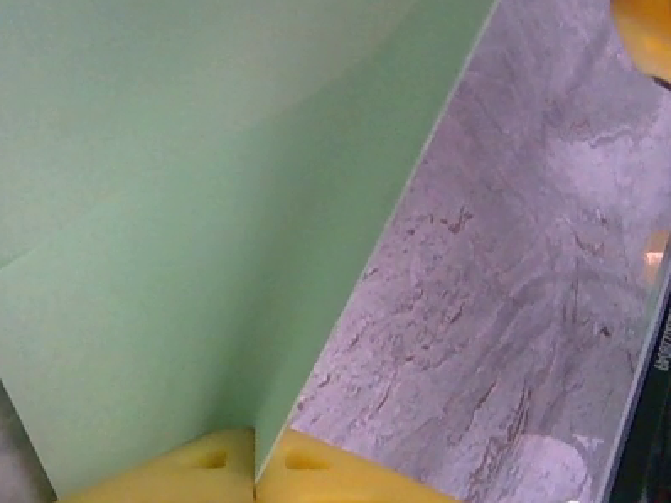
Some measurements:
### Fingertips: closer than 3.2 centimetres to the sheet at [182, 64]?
no

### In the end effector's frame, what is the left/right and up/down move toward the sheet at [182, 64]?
left by 0.9 centimetres; up by 5.3 centimetres

